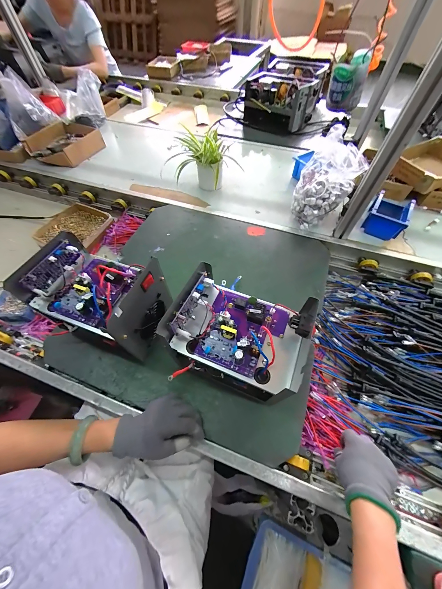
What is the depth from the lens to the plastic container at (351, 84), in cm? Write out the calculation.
Edge pixels: (359, 49), (345, 113)
Actual size across the line of sight ~ 12.1 cm
Size in pixels = sqrt((359 - 345)**2 + (113 - 49)**2) = 66 px
Focal length ~ 220 px
Depth = focal length * actual size / size in pixels = 220 * 12.1 / 66 = 40.3 cm
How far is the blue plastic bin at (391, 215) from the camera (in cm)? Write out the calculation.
Edge pixels: (382, 190), (366, 234)
Actual size across the line of sight ~ 14.2 cm
Size in pixels = sqrt((382 - 366)**2 + (234 - 190)**2) = 47 px
Depth = focal length * actual size / size in pixels = 220 * 14.2 / 47 = 66.5 cm
